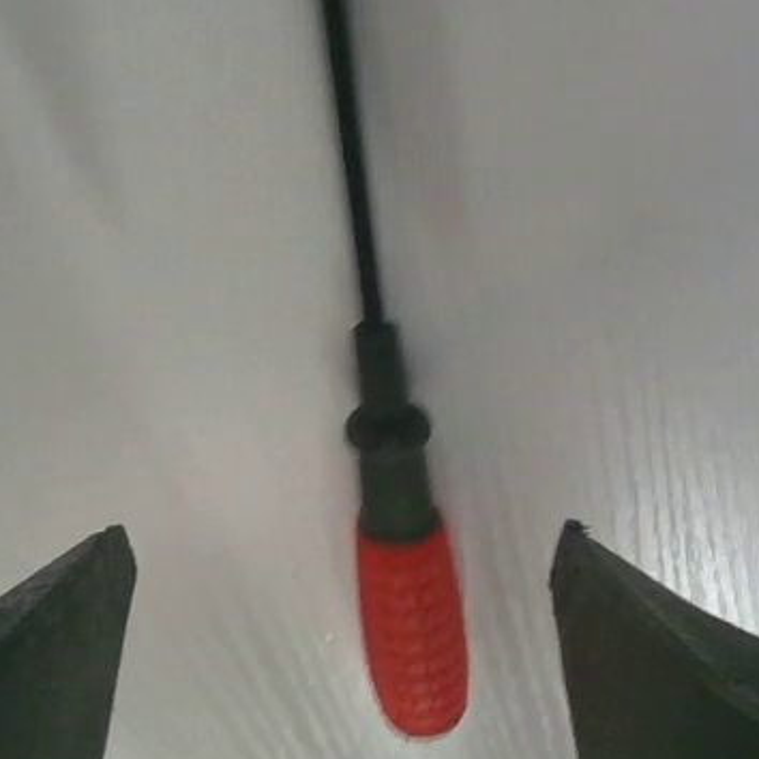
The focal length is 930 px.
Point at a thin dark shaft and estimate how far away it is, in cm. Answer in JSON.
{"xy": [339, 86], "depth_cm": 14.7}
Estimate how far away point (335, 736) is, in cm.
25.4
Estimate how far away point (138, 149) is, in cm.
15.5
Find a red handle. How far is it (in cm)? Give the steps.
Position in the image: (414, 640)
Opposite edges: (365, 636), (461, 626)
Apparent size = √((461 − 365)² + (636 − 626)²) = 97 px
Actual size ≈ 2.1 cm
Depth = focal length × actual size / apparent size = 930 × 2.1 / 97 = 20.1 cm
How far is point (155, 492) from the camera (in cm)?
20.1
